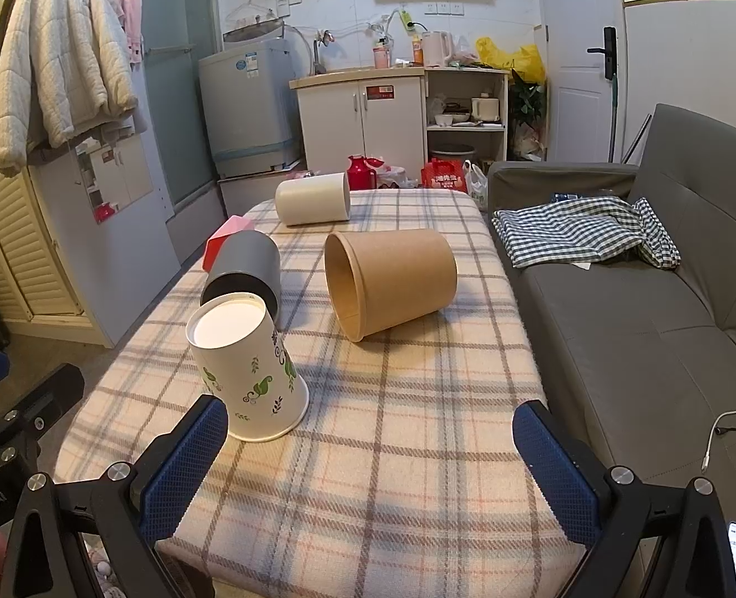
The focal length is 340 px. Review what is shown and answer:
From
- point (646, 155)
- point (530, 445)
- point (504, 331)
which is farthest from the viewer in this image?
point (646, 155)

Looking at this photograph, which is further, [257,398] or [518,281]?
[518,281]

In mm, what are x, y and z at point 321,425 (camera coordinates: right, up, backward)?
(-31, -85, -218)

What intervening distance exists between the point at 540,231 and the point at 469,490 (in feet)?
2.675

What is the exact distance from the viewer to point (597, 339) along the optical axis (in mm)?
521

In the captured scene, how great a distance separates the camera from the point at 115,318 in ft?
3.653

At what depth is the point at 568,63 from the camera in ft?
4.225

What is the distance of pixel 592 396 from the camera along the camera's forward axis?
43.6cm

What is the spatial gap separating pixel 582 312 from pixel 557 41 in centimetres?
181.2

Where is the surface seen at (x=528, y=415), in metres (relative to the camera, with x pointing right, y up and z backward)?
(0.049, -0.036, -0.092)

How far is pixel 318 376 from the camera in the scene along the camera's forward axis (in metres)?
0.257

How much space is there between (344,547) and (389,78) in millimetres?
1953

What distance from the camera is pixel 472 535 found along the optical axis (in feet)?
0.479

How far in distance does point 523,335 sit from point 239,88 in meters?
1.955

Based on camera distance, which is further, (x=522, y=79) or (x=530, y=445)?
(x=522, y=79)

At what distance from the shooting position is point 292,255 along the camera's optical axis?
0.424m

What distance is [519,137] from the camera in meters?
1.887
